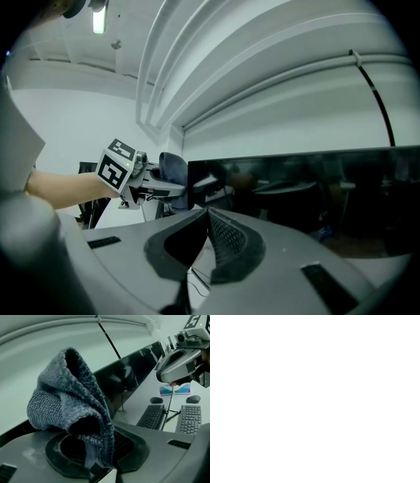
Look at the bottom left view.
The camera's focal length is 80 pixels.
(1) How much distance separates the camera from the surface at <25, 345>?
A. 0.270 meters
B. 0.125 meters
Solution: A
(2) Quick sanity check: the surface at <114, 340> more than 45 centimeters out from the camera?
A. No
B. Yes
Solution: B
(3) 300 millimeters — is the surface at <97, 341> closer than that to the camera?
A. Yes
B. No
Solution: B
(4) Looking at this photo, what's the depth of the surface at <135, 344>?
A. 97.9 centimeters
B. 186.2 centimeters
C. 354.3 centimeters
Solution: A
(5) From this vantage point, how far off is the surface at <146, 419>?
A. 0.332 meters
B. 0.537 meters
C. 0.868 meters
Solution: B
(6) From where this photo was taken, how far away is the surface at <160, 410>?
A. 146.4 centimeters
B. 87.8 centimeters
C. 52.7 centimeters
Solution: C
